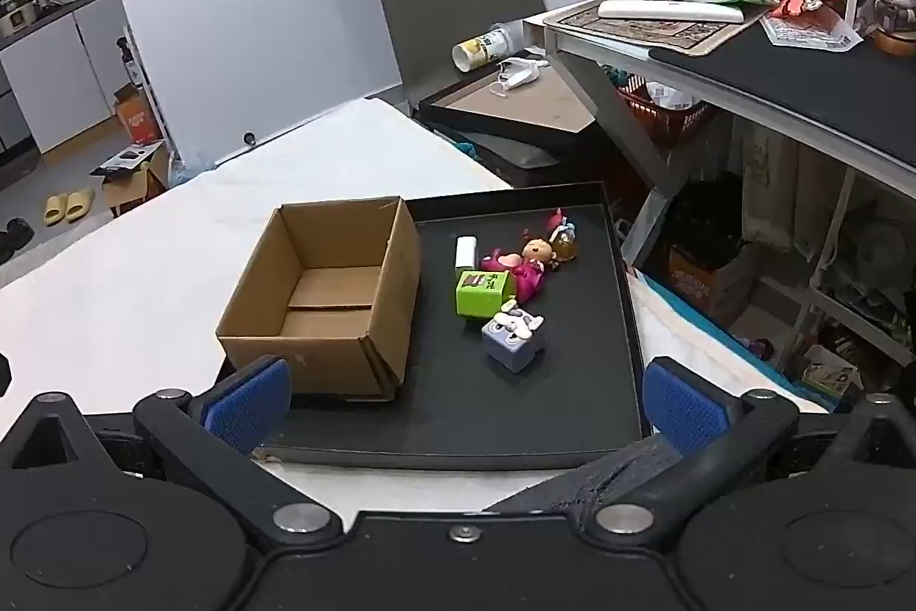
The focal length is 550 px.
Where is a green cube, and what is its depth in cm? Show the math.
Location: (483, 292)
Endpoints: (456, 294), (512, 296)
Size in pixels = √((512 − 456)² + (296 − 294)²) = 56 px
Actual size ≈ 5.3 cm
Depth = focal length × actual size / size in pixels = 550 × 5.3 / 56 = 52.1 cm
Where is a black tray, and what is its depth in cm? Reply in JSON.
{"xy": [463, 411], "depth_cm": 46.4}
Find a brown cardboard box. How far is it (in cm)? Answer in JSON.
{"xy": [323, 295], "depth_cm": 59.4}
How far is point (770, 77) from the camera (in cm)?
40.8
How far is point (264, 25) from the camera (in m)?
1.640
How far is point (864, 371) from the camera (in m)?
0.721
